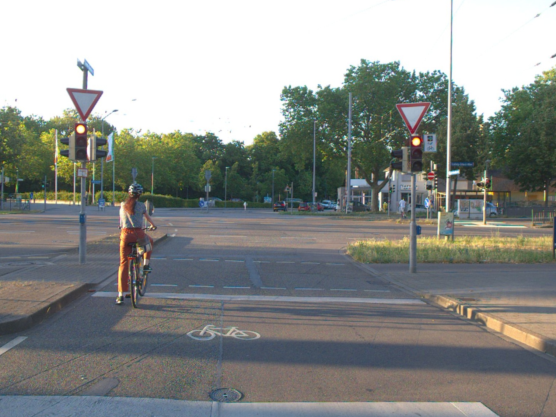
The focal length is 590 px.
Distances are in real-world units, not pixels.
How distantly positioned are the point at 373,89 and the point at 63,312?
59.7 m

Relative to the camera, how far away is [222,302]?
9368 millimetres

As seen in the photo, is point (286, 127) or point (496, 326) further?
point (286, 127)

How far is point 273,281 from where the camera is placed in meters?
12.3

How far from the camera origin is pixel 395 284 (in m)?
12.5

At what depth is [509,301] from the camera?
9402 millimetres

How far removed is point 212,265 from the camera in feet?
47.7

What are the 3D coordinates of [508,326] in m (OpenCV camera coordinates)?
(2.96, 1.45, 7.76)

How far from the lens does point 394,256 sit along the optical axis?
17.1m

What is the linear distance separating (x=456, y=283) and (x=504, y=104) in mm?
67632

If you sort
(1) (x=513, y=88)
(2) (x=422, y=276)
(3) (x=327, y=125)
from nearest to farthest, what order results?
(2) (x=422, y=276), (3) (x=327, y=125), (1) (x=513, y=88)

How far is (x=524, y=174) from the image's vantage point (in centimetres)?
6154

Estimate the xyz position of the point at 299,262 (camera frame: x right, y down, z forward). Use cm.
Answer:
(57, 138, 1591)

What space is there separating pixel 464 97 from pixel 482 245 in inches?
1740

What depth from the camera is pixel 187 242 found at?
21251 mm

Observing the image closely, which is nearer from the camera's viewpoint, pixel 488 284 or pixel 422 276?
pixel 488 284

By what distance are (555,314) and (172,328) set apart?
5158 millimetres

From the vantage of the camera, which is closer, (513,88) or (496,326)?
(496,326)

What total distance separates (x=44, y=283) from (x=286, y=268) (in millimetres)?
6284

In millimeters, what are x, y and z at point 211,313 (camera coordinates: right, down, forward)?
(-958, 1441, 8557)

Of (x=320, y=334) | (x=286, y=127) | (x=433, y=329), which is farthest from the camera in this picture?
(x=286, y=127)

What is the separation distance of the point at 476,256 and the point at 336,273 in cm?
532

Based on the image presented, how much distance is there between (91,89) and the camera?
13798 mm
